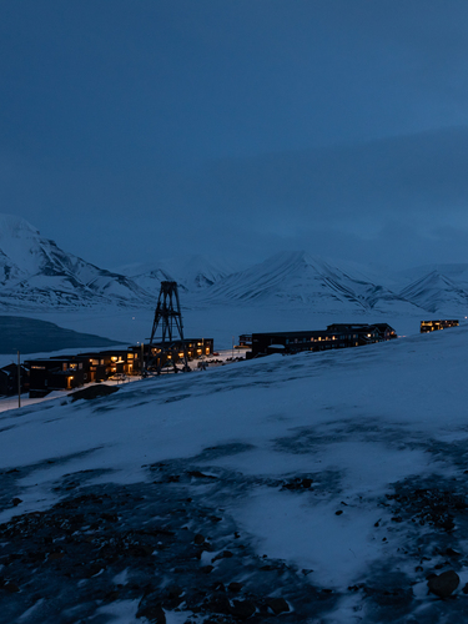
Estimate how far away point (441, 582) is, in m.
3.723
